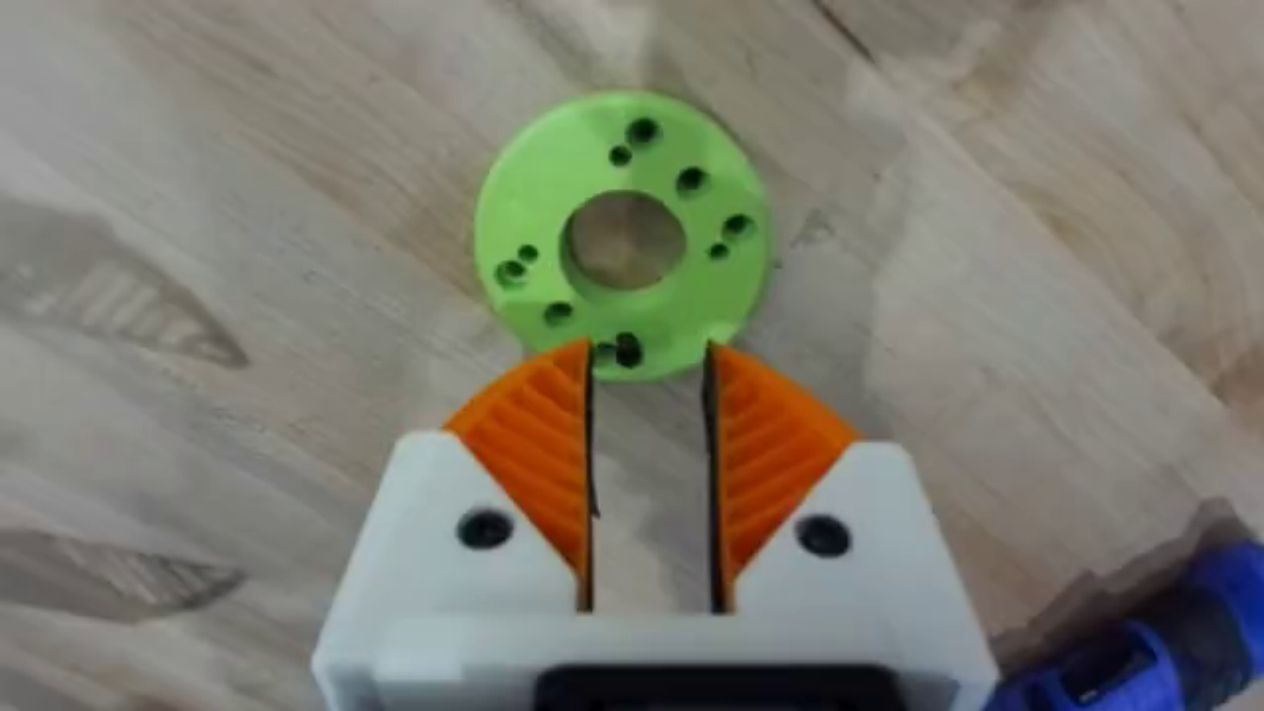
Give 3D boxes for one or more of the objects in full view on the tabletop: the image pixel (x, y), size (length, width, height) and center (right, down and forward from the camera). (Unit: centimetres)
- green ring disc: [670, 151]; [8.5, 8.3, 2.1]; [-0.2, -3.7, 22.1] cm

